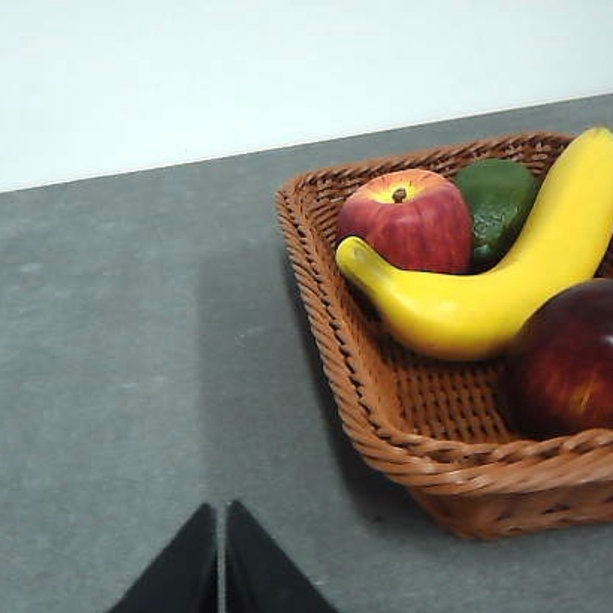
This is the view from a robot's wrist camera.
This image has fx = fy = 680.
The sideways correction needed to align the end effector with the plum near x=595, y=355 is 13.2 centimetres to the right.
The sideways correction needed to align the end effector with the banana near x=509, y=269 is 13.2 centimetres to the right.
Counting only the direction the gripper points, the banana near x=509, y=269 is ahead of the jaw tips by 20.5 centimetres.
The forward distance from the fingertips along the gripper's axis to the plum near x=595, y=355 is 12.3 centimetres.
